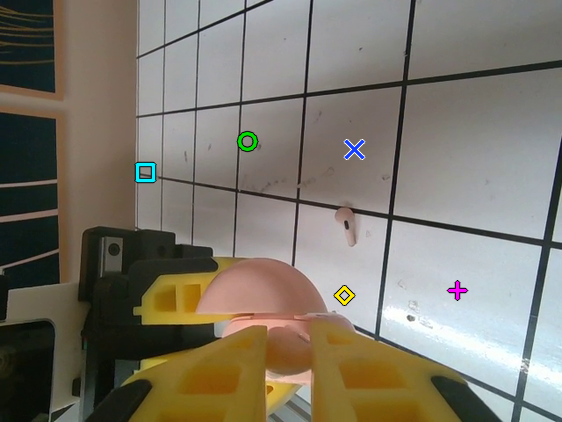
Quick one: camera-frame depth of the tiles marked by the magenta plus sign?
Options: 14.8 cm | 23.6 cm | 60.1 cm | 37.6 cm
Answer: 23.6 cm
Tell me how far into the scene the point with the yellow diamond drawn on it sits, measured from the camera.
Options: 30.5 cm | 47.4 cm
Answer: 30.5 cm
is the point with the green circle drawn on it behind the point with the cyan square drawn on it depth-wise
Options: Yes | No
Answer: No
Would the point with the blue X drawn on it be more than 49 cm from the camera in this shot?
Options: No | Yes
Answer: No
